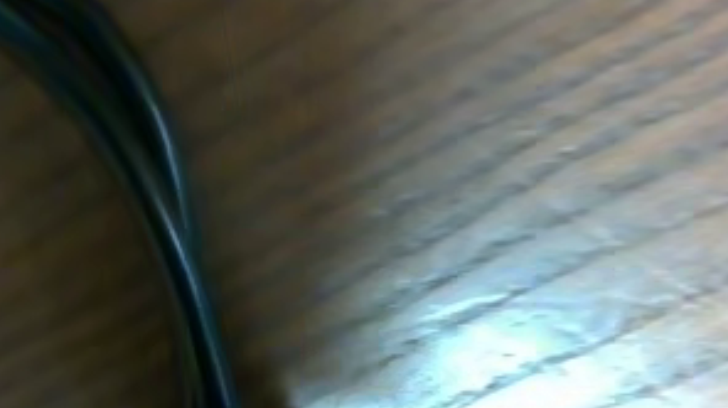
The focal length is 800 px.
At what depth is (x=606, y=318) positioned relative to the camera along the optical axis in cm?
9.4

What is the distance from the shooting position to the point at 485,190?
0.087 metres

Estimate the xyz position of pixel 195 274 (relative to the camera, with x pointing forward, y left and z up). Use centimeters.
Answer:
(8.1, 1.8, -0.7)

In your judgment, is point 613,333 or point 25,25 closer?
point 25,25

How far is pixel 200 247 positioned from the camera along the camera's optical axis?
83mm

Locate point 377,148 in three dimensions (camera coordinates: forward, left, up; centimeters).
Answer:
(8.4, -0.1, 0.6)

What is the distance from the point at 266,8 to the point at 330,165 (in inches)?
0.67

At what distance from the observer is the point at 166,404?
8.7 cm

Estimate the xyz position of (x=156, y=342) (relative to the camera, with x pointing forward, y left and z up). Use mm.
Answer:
(85, 23, -15)

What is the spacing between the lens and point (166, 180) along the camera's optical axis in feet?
0.258

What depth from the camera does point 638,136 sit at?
0.088 meters

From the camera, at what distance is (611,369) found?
9.6 centimetres

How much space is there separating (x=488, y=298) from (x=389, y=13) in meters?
0.033

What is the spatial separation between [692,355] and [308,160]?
5.0 cm

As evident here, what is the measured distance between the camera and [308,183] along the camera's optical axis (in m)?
0.083

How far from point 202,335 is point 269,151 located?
2.1 cm

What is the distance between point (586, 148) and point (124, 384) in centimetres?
5.5

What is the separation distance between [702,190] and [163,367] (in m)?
0.061

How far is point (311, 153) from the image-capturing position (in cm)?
8.2

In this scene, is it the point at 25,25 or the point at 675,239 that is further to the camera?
the point at 675,239
